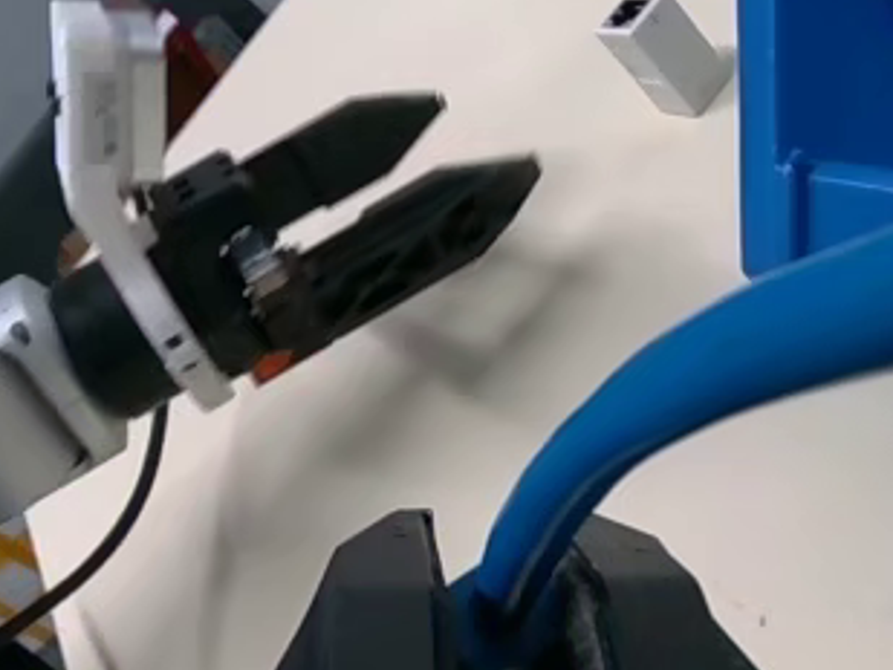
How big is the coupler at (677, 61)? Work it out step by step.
Actual span ≈ 3.9 cm
Opposite edges: (613, 8), (715, 93)
Span in pixels = √((715 - 613)² + (93 - 8)²) = 133 px
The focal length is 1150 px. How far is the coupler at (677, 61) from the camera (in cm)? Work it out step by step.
Depth = focal length × actual span / span in pixels = 1150 × 3.9 / 133 = 33.7 cm
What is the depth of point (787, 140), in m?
0.216
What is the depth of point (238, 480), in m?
0.419
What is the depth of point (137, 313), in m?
0.306
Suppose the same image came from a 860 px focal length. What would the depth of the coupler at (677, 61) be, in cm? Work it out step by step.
Depth = focal length × actual span / span in pixels = 860 × 3.9 / 133 = 25.2 cm
